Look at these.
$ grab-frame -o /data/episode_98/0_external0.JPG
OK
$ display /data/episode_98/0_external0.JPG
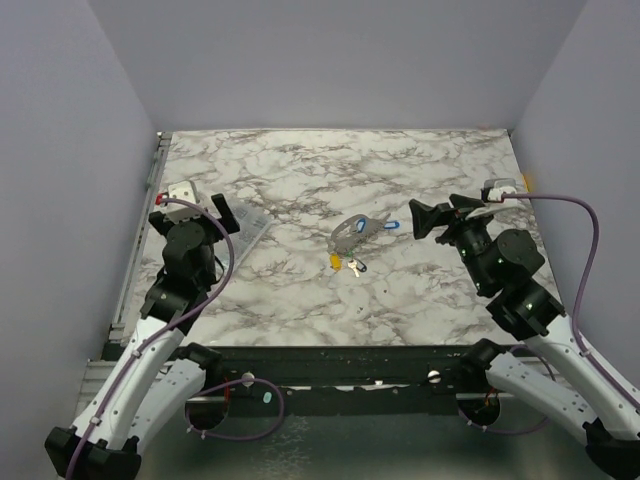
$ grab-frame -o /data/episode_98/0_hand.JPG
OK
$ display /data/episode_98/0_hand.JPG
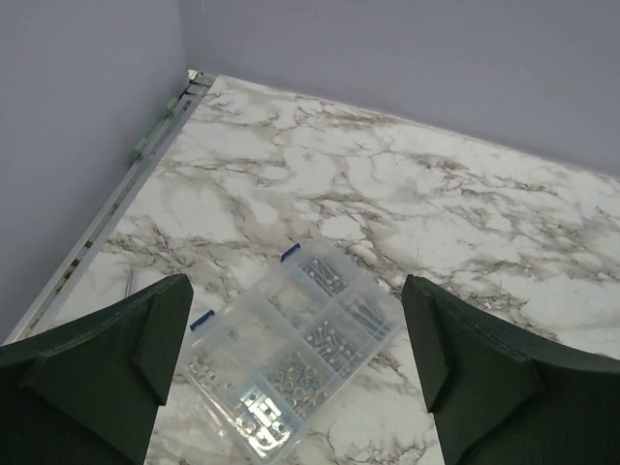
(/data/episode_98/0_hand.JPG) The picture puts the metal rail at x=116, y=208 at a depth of 48 cm.
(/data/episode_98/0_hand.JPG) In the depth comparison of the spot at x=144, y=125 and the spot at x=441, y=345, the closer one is the spot at x=441, y=345.
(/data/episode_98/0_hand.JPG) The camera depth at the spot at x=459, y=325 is 10 cm.
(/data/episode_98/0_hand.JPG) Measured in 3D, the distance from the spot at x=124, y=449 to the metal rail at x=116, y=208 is 44 cm.
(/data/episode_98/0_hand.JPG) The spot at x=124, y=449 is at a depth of 10 cm.
